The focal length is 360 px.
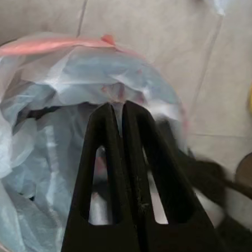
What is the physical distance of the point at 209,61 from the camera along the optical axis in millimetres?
814

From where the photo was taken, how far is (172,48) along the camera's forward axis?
74.7 centimetres

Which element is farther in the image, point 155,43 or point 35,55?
point 155,43

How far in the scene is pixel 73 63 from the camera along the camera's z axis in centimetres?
33.9

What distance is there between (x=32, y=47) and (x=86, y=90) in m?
0.068

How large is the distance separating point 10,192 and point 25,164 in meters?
0.033

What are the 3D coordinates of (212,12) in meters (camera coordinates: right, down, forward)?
(0.172, -0.230, 0.759)

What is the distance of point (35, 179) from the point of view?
39.5cm

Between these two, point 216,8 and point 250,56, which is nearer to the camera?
point 216,8

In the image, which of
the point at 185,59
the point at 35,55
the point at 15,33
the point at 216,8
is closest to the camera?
the point at 35,55

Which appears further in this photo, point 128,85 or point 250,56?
point 250,56

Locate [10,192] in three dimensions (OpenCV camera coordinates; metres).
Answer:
(-0.122, 0.070, 0.369)

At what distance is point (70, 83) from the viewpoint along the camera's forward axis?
33.9 centimetres

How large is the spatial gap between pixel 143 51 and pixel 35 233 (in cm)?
43.9

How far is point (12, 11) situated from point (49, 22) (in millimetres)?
62

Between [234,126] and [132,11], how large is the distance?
43.5cm

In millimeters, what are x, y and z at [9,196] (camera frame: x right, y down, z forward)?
(-121, 73, 364)

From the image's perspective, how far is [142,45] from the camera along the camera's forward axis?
27.85 inches

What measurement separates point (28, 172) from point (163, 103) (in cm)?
16.2

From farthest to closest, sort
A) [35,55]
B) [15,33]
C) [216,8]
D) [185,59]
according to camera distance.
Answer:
[185,59], [216,8], [15,33], [35,55]

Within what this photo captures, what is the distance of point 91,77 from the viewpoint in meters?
0.347

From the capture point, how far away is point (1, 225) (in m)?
0.351

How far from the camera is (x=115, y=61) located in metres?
0.360
